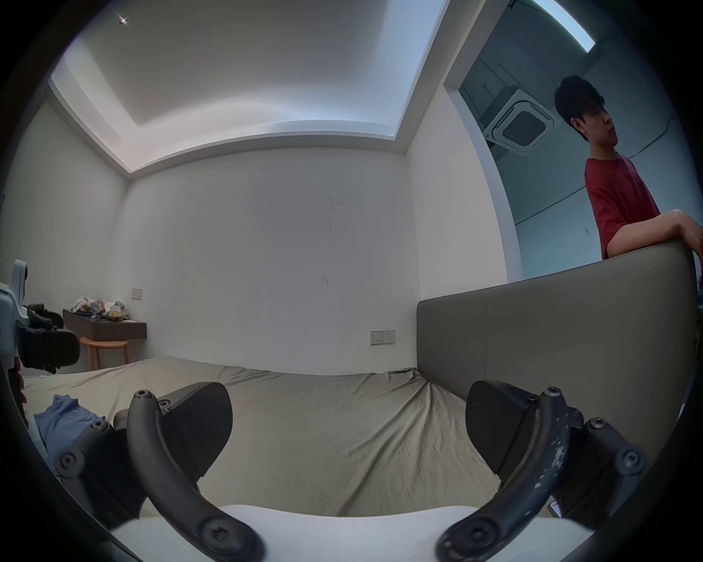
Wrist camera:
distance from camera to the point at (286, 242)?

1.443 m

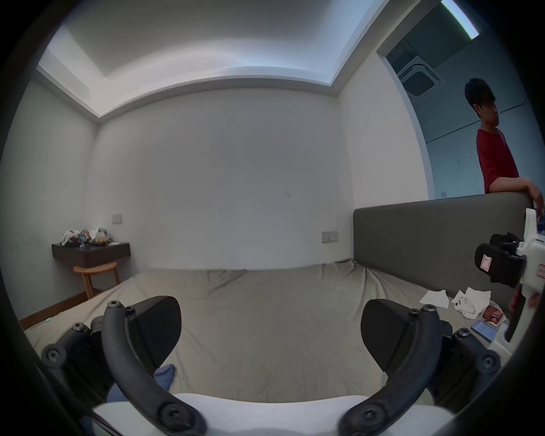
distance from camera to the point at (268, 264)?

1.377 m

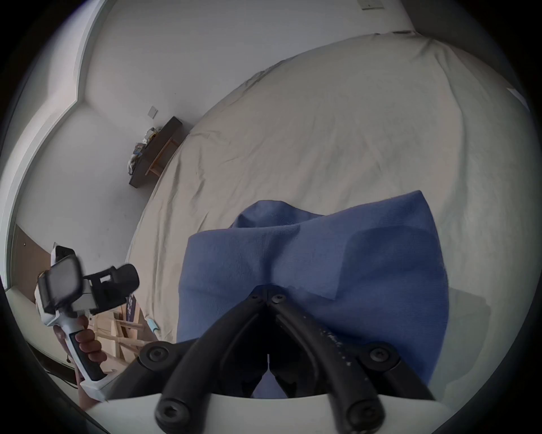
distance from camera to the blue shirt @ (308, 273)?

0.107 m

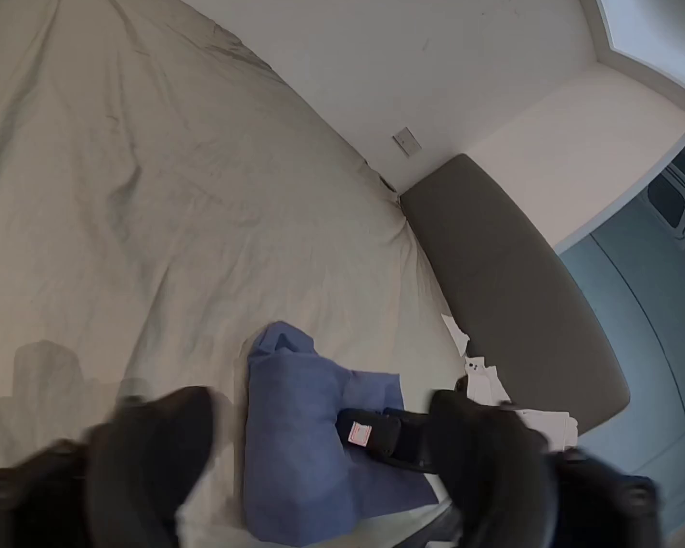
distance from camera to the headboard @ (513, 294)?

0.921 m

